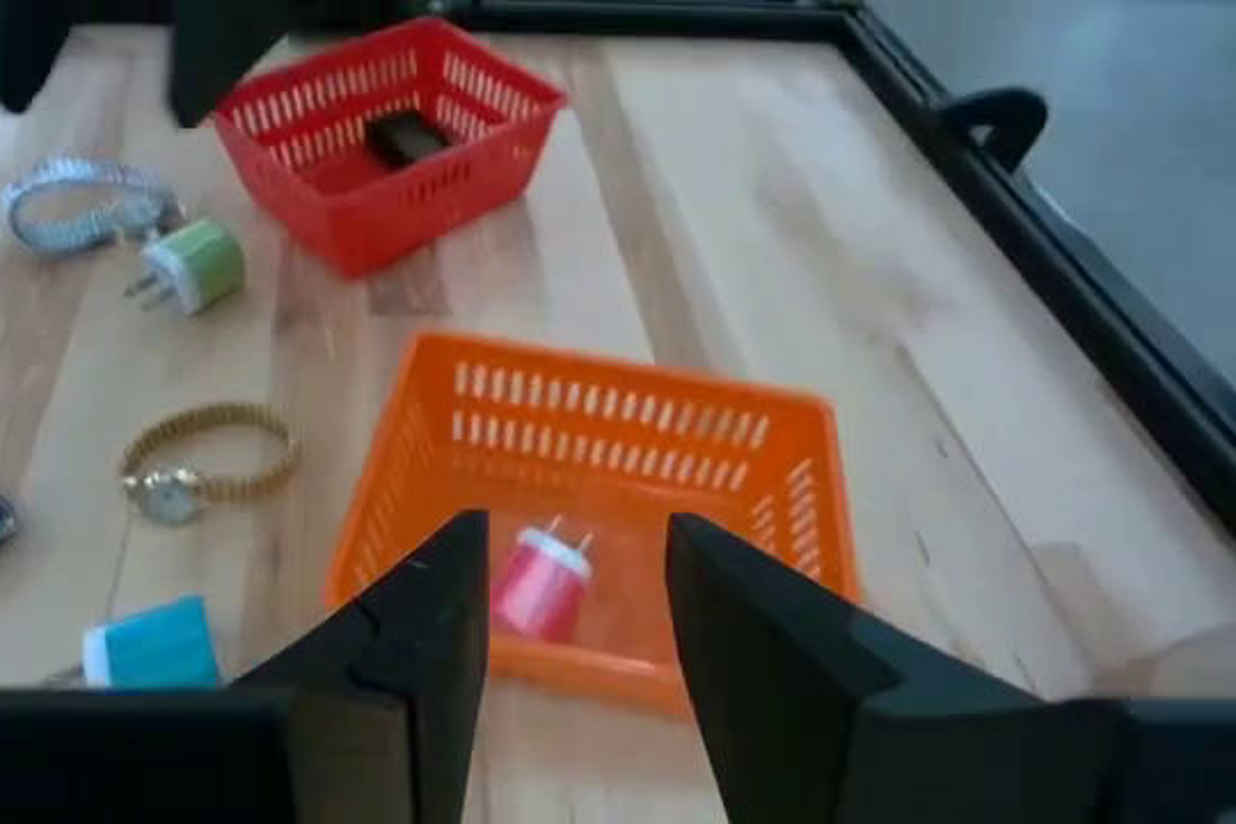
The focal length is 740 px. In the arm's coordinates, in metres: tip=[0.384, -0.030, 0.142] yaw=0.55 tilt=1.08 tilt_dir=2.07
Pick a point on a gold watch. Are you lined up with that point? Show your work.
Gold watch: at (170, 493)
Where the gripper would land, going straight down: (502, 808)
Gap right in the picture ≈ -0.124 m
Gap up in the picture ≈ 0.100 m
Picture right, in the arm's axes = (cos(yaw), sin(yaw)) = (cos(0.55), sin(0.55)) = (0.853, 0.523)
Picture up, in the arm's axes = (-sin(yaw), cos(yaw)) = (-0.523, 0.853)
Move = gap right * picture right + gap up * picture up = -0.124 * (0.853, 0.523) + 0.100 * (-0.523, 0.853) = (-0.158, 0.020) m
Goal = tip + move = (0.384, -0.030) + (-0.158, 0.020) = (0.226, -0.010) m
Length of the move = sqrt((-0.158)^2 + 0.020^2) = 0.159 m
Lined up (within 0.02 m)? 0.159 >= 0.02, so no
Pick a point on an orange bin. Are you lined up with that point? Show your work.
Orange bin: at (532, 433)
Where the gripper would land, going straight down: (502, 808)
Gap right in the picture ≈ 0.008 m
Gap up in the picture ≈ 0.126 m
Picture right, in the arm's axes = (cos(yaw), sin(yaw)) = (cos(0.55), sin(0.55)) = (0.853, 0.523)
Picture up, in the arm's axes = (-sin(yaw), cos(yaw)) = (-0.523, 0.853)
Move = gap right * picture right + gap up * picture up = 0.008 * (0.853, 0.523) + 0.126 * (-0.523, 0.853) = (-0.059, 0.112) m
Goal = tip + move = (0.384, -0.030) + (-0.059, 0.112) = (0.325, 0.082) m
Length of the move = sqrt((-0.059)^2 + 0.112^2) = 0.127 m
Lined up (within 0.02 m)? 0.127 >= 0.02, so no
